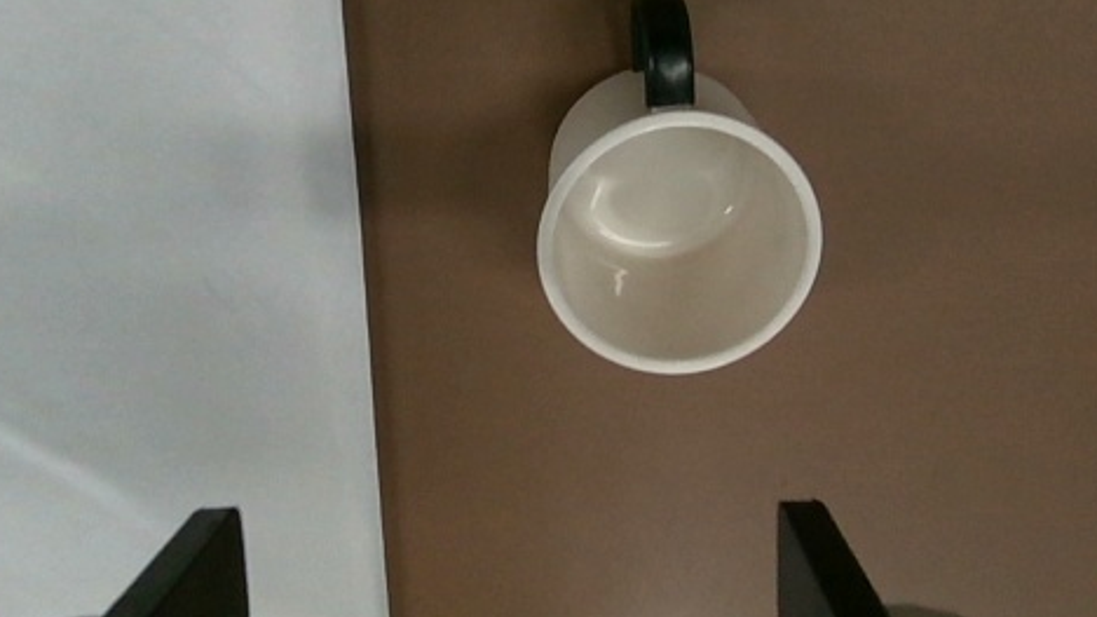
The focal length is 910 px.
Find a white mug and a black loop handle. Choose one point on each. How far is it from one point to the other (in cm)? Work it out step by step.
White mug: at (678, 240), depth ≈ 39.1 cm
Black loop handle: at (657, 12), depth ≈ 30.3 cm
Offset in the image plane ≈ 8.3 cm
Depth offset = 39.1 - 30.3 = 8.8 cm
Straight-line distance = sqrt(offset in the image plane^2 + depth offset^2) = sqrt(8.3^2 + 8.8^2) = 12.1 cm
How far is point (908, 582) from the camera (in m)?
0.468
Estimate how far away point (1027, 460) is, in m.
0.441
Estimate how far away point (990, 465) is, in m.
0.442
